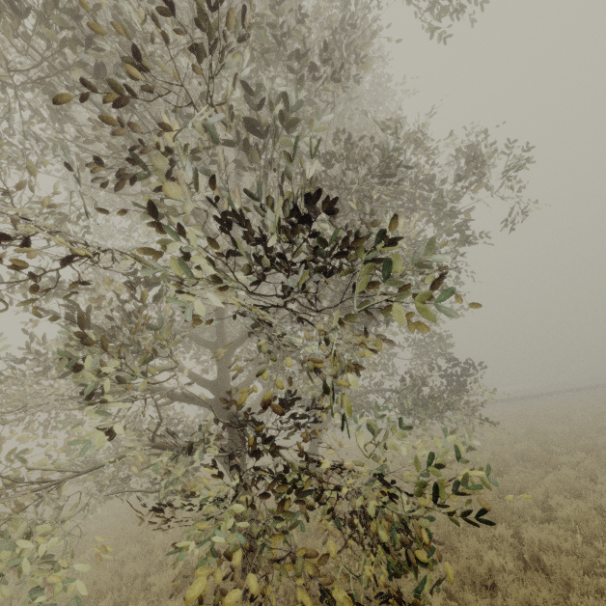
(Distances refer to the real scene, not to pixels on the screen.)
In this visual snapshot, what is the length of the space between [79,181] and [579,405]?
2971 centimetres

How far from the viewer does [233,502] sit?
348 centimetres

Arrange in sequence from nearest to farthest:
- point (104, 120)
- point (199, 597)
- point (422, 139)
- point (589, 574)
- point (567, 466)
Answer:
point (104, 120) → point (199, 597) → point (589, 574) → point (422, 139) → point (567, 466)

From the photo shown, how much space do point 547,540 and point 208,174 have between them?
8.57 metres

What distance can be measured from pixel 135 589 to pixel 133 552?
159cm

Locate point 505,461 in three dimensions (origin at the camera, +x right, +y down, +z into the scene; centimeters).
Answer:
(742, 582, 1134)

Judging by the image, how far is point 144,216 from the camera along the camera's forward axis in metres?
2.40

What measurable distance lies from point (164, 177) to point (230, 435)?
5.61 metres

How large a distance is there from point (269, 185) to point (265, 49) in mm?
2954

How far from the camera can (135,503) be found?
39.2ft

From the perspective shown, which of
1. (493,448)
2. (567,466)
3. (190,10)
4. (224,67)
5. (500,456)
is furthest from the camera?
(493,448)

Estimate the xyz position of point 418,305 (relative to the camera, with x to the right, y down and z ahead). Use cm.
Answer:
(76, 2, 204)

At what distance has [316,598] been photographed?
5.85 metres

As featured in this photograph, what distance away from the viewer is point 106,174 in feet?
13.9

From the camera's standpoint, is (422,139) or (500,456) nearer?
(422,139)

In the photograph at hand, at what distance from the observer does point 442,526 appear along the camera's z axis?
7193 millimetres

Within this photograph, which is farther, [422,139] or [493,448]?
[493,448]

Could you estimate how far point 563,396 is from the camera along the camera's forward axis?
26377mm

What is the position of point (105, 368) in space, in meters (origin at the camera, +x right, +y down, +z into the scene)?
(-2.01, 0.66, 3.14)

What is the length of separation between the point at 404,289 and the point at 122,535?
448 inches

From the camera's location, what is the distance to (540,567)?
5947mm

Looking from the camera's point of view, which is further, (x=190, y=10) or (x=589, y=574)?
(x=589, y=574)
